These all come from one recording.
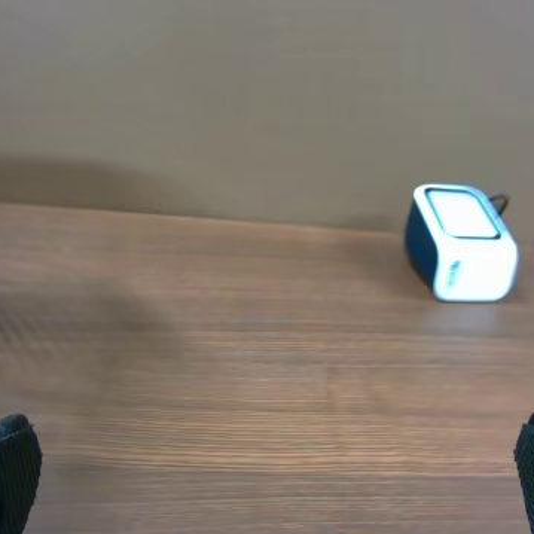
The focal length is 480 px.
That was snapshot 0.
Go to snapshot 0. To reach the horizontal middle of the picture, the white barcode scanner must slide left.
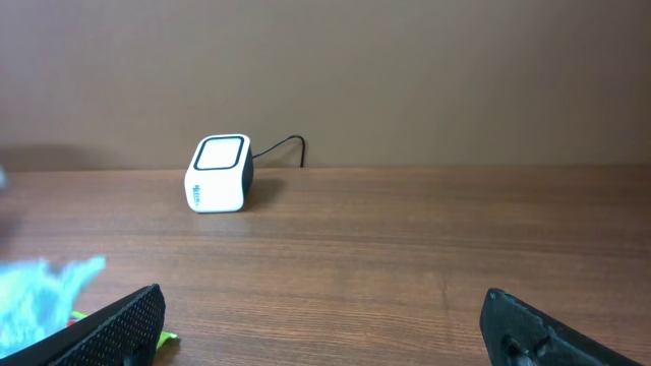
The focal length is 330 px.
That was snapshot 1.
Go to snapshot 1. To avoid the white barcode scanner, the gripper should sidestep right.
